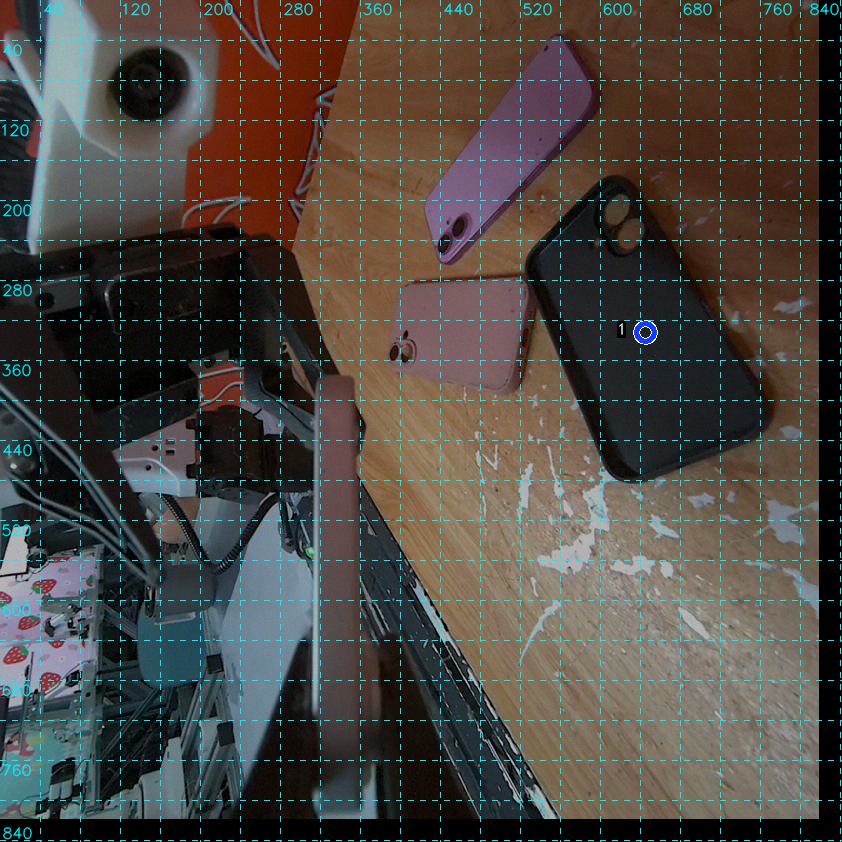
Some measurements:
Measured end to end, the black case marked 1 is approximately 154 millimeters.
